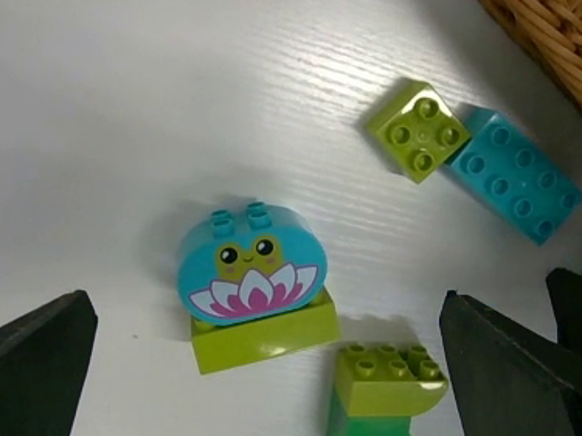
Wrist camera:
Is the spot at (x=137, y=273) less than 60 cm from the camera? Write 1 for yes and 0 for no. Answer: 1
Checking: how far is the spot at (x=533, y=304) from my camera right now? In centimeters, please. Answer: ~31.6 cm.
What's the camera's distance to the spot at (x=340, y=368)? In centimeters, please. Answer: ~29.7 cm.
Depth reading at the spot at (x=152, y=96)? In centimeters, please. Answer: ~25.7 cm.
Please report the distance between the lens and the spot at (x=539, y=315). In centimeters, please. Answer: ~31.8 cm.
